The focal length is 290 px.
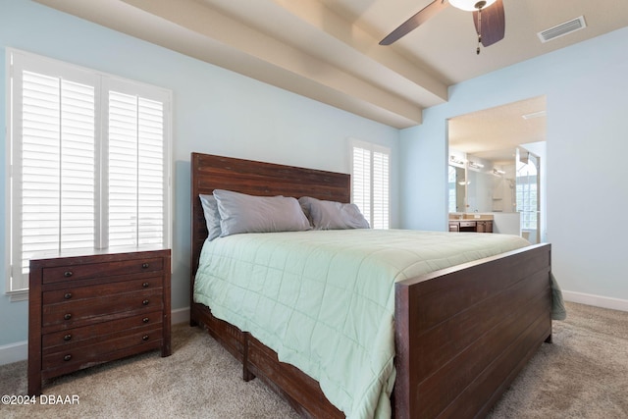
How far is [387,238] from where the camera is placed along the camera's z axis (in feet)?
6.35

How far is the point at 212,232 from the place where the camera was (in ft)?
7.79

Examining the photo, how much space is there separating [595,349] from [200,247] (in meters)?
3.06

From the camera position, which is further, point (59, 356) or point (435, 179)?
point (435, 179)

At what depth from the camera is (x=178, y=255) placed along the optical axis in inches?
102

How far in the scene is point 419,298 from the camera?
934mm

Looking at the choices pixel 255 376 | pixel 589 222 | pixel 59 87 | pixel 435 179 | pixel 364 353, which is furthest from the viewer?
pixel 435 179

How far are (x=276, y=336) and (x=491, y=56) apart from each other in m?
3.91

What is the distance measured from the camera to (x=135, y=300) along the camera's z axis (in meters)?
1.84

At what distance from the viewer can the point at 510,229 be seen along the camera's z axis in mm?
5961

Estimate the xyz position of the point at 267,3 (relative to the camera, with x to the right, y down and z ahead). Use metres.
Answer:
(-0.37, -1.62, 2.26)

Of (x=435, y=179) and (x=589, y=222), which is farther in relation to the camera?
(x=435, y=179)

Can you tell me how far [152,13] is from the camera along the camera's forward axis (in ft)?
6.82

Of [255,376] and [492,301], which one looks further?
[255,376]

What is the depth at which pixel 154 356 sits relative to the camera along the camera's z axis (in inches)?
76.6

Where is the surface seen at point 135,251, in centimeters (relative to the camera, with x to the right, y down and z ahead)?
(-116, 27, 187)

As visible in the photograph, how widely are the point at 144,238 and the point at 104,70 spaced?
135 centimetres

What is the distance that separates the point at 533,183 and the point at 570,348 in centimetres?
594

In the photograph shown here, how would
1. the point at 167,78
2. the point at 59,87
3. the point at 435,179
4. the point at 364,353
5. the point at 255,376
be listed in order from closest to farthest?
the point at 364,353
the point at 255,376
the point at 59,87
the point at 167,78
the point at 435,179

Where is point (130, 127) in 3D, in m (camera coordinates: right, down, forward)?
(-1.49, -0.67, 2.34)

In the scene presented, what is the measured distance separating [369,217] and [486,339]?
3.07 metres

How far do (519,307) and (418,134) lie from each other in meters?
3.54

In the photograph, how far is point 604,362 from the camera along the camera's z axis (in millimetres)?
1848
